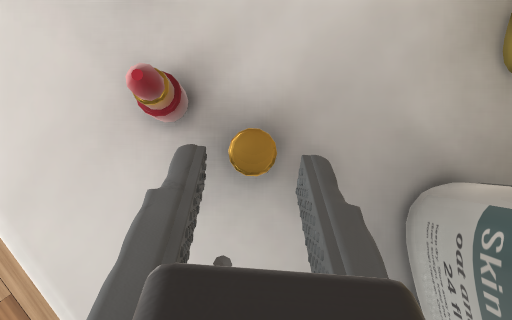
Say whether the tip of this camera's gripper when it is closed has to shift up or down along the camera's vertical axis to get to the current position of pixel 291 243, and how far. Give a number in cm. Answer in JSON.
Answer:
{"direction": "down", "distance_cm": 3.8}

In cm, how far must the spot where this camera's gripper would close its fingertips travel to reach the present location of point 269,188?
4.8

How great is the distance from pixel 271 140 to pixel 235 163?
1.7 cm

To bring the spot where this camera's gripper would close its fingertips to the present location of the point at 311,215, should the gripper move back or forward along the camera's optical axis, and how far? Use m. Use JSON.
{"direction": "back", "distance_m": 0.035}

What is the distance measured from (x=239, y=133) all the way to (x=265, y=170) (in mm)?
18

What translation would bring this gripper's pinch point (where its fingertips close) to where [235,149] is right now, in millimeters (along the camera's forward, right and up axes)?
(2, -7, 8)

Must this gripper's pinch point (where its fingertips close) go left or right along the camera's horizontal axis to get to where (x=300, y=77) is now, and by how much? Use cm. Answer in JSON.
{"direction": "right", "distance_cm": 2.4}

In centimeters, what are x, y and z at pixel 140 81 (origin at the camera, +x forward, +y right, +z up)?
(14.5, -3.9, 2.7)

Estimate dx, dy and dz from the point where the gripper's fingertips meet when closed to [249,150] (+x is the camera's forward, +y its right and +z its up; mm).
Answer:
(3, -1, 7)

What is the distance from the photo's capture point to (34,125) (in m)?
0.209

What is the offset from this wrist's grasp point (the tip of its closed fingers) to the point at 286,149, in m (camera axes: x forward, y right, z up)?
(0.046, 0.017, 0.009)

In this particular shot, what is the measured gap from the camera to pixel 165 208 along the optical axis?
11.9 centimetres

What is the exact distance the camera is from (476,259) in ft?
0.488

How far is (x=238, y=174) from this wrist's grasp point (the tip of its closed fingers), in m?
0.046

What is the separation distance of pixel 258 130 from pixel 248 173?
0.058 feet

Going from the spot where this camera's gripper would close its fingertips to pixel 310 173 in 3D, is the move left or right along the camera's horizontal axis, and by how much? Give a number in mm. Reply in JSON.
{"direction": "right", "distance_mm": 21}

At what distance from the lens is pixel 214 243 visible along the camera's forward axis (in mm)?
213

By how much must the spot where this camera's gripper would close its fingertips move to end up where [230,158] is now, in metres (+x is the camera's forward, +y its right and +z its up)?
(0.003, -0.009, 0.004)

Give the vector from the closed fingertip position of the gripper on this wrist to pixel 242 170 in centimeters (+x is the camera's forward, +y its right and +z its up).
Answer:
(0.3, -0.4, -0.1)

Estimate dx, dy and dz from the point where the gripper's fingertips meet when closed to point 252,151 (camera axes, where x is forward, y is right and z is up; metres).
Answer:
(0.003, 0.000, 0.007)
